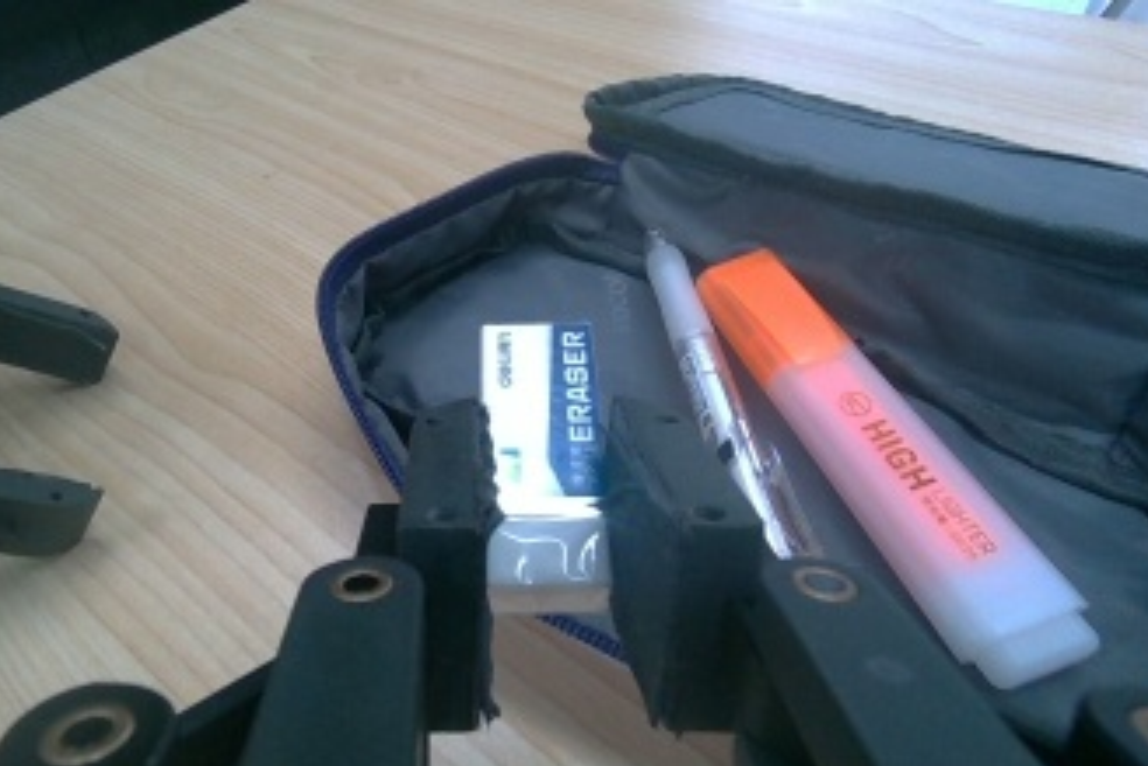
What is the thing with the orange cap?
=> It is a highlighter.
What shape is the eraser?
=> A rectangular block
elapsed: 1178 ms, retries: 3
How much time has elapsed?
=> 1178 ms have elapsed.
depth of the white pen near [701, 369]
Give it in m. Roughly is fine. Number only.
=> 0.19
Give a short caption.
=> A robot gripper holds an item over an open pencil case on a wooden table.
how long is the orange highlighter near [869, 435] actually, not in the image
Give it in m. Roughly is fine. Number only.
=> 0.12
